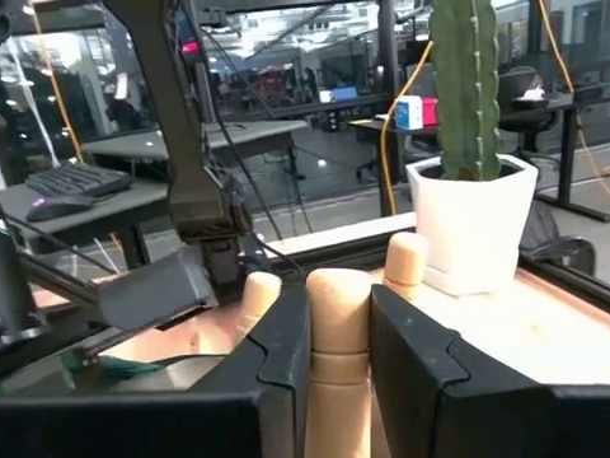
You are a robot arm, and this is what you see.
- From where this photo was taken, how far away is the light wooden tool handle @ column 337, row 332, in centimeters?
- about 9.7 cm
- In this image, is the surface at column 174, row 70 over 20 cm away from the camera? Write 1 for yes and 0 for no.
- 1
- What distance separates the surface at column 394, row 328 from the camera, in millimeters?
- about 78 mm
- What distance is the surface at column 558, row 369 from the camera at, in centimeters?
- about 35.0 cm
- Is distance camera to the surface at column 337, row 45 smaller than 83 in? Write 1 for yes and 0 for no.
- 0
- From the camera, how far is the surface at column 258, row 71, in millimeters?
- about 3492 mm
